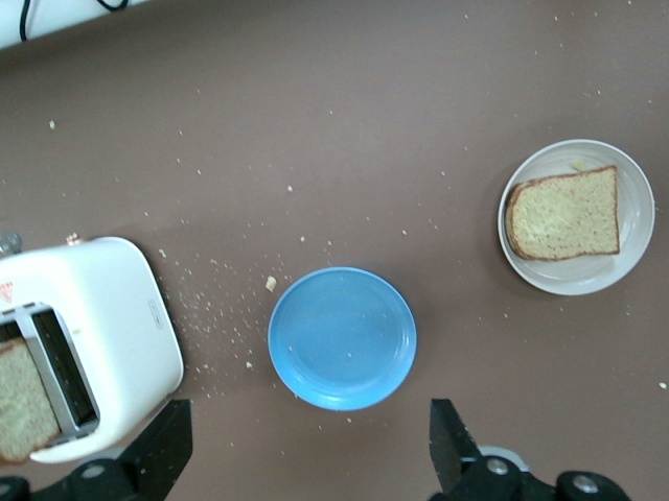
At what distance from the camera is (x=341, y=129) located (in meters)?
0.530

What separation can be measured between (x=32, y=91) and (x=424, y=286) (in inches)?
23.02

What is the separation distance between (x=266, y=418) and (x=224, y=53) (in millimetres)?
502

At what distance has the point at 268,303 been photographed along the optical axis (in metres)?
0.560

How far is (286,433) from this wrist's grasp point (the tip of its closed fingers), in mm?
466

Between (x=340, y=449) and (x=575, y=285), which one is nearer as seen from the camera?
(x=575, y=285)

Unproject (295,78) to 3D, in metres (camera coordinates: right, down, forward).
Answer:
(-0.055, -0.229, 0.524)

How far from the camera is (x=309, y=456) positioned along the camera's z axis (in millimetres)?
586

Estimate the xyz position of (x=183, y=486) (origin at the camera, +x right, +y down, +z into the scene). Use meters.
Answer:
(-0.230, 0.346, 0.597)

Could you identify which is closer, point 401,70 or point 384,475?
point 401,70

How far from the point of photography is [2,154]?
544 millimetres

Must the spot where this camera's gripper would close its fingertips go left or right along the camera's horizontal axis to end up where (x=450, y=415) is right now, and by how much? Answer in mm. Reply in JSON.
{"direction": "right", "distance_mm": 47}

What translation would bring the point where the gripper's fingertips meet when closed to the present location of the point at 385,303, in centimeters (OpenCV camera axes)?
(7.3, 0.2, 37.9)

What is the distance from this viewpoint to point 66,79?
531 millimetres

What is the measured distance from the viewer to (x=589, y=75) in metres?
0.514

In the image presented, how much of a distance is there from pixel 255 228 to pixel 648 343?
1.842 feet

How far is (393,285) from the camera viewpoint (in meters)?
0.552

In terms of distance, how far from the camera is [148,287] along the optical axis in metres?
0.526

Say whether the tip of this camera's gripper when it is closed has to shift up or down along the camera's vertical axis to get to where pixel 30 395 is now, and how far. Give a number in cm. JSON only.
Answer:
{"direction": "down", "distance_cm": 7.7}

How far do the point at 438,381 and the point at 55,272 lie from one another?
48.1cm

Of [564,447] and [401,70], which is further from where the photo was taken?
[564,447]

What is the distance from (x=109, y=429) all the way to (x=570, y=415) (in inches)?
23.09

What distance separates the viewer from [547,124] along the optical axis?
522 mm

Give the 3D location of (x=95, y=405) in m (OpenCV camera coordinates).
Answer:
(-0.250, 0.155, 0.413)

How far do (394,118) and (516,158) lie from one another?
6.64 inches
